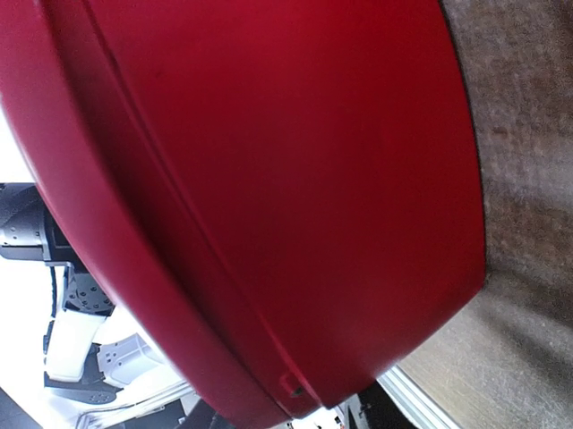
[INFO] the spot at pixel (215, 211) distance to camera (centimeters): 4
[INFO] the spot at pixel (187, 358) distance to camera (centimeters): 4
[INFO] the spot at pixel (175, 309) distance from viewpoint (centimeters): 4
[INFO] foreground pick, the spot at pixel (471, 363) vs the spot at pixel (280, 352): spot at pixel (280, 352)
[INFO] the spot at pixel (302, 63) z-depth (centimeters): 4
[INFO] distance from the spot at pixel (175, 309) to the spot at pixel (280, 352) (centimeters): 2
